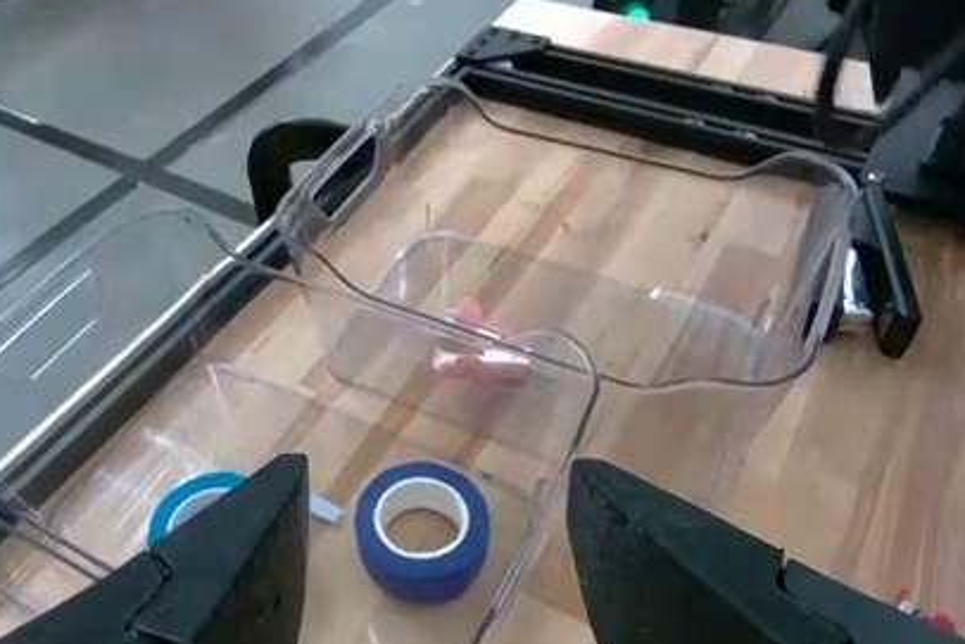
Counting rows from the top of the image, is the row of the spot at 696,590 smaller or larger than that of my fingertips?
Larger
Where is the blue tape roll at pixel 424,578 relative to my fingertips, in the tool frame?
Right: 1.1 centimeters, down: 14.5 centimeters and forward: 19.1 centimeters
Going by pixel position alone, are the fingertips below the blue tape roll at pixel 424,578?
No
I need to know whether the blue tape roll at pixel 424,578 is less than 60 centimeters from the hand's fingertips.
Yes
